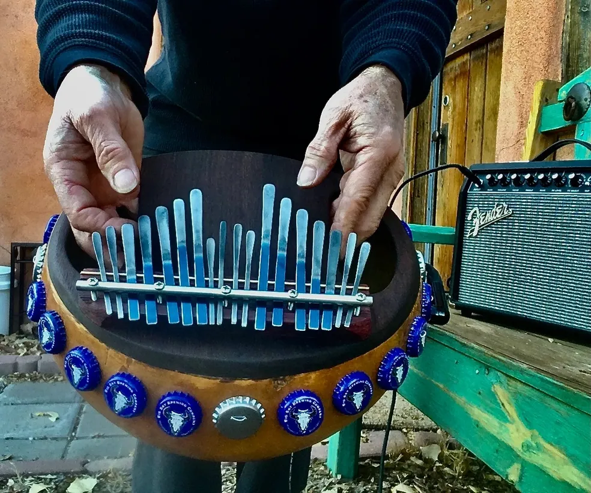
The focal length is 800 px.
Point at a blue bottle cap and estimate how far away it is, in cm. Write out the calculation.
Location: (82, 368)
Endpoints: (74, 347), (90, 390)
Size in pixels = √((90 − 74)² + (390 − 347)²) = 46 px
Physical size ≈ 3.2 cm
Distance from the camera = focal length × physical size ÷ size in pixels = 800 × 3.2 ÷ 46 = 55.7 cm
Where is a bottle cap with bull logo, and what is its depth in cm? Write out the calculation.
Location: (178, 414)
Endpoints: (158, 402), (198, 425)
Size in pixels = √((198 − 158)² + (425 − 402)²) = 46 px
Physical size ≈ 3.2 cm
Distance from the camera = focal length × physical size ÷ size in pixels = 800 × 3.2 ÷ 46 = 55.7 cm
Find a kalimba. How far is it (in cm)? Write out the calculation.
Location: (232, 310)
Endpoints: (30, 304), (427, 316)
Size in pixels = √((427 − 30)² + (316 − 304)²) = 397 px
Physical size ≈ 27.9 cm
Distance from the camera = focal length × physical size ÷ size in pixels = 800 × 27.9 ÷ 397 = 56.2 cm
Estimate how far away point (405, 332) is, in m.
0.605
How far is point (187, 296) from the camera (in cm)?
54.9
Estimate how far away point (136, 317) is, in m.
0.544
